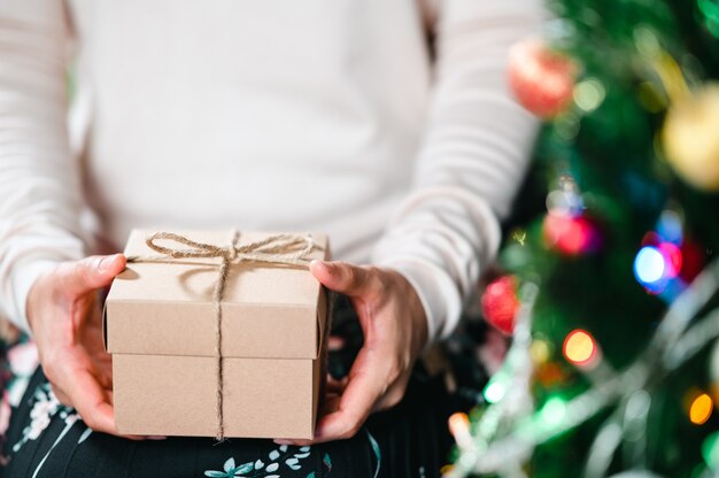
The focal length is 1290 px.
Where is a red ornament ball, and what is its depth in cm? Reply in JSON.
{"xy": [541, 77], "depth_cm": 84.7}
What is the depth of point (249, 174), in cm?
120.1
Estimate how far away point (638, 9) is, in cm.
79.1
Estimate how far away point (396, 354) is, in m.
1.011
